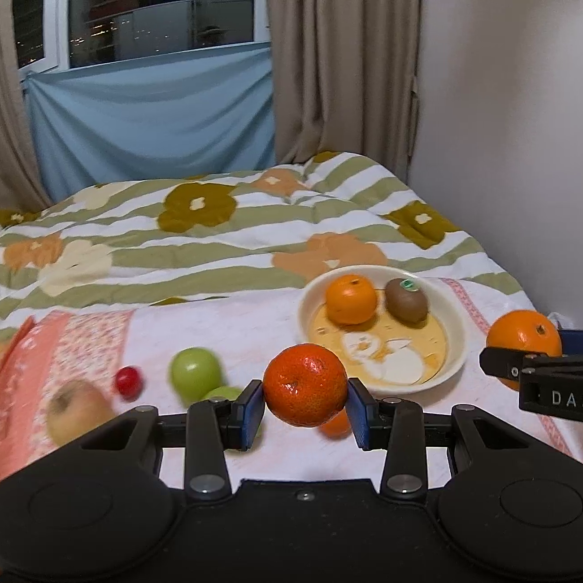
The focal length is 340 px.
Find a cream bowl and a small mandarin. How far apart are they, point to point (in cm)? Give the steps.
Cream bowl: pixel (457, 359), depth: about 32.5 cm
Small mandarin: pixel (306, 384), depth: about 13.6 cm
Difference across the image: about 16.1 cm
Depth difference = 32.5 - 13.6 = 18.9 cm
Total distance = sqrt(difference across the image^2 + depth difference^2) = sqrt(16.1^2 + 18.9^2) = 24.8 cm
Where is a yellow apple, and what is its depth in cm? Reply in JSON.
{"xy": [76, 411], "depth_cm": 22.6}
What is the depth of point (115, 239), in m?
0.86
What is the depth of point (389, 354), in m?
0.36
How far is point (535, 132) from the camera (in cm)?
73.6
